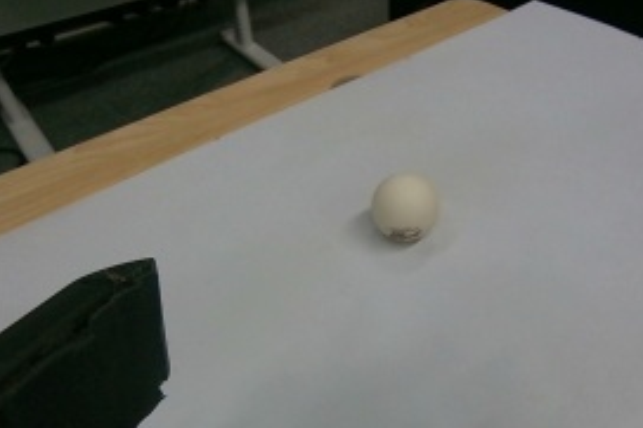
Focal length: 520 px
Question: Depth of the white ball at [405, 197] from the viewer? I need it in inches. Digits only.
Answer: 11.5

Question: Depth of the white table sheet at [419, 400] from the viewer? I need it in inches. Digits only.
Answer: 9.6

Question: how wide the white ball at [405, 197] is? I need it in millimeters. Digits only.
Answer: 38

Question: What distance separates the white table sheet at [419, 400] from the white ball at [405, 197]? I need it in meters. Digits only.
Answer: 0.113

